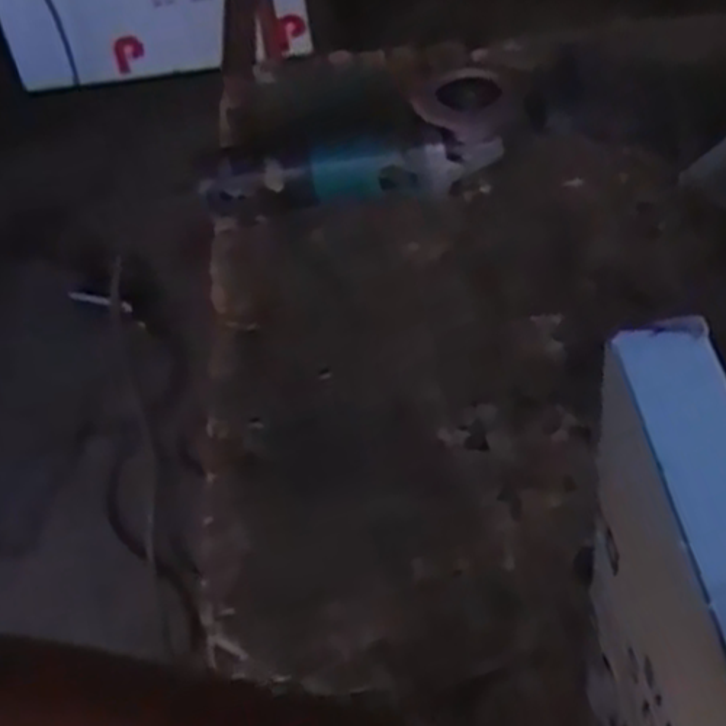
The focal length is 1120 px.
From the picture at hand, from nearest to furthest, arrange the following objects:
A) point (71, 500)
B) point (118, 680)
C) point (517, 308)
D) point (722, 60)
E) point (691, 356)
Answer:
1. point (118, 680)
2. point (691, 356)
3. point (517, 308)
4. point (722, 60)
5. point (71, 500)

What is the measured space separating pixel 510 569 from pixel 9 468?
1.38m

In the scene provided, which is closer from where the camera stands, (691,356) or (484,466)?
(691,356)

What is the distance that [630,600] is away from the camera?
0.48 m

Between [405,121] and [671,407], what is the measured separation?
2.120 feet

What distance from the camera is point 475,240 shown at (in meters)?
0.96

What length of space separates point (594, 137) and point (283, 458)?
1.472ft

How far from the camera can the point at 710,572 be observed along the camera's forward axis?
337 millimetres

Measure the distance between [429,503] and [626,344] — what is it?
383mm

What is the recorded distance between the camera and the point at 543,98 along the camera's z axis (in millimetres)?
1077

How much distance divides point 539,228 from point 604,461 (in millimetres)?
534

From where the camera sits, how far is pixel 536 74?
1.09m

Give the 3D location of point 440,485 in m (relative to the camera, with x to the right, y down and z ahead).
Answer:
(0.054, 0.085, 0.780)

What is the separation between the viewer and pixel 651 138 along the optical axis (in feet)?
3.36

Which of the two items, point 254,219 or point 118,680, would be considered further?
point 254,219

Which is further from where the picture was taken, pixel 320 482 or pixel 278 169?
pixel 278 169

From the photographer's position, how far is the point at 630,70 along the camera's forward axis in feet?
3.52

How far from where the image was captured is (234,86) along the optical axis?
113.6 cm

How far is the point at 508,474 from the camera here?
2.569 ft

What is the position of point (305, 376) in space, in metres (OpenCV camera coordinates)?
(-0.044, 0.010, 0.862)

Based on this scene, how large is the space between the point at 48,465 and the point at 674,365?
5.441ft

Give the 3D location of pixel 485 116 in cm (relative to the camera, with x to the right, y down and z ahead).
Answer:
(10.1, -20.2, 90.7)

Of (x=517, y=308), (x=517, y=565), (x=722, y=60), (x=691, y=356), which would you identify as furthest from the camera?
(x=722, y=60)
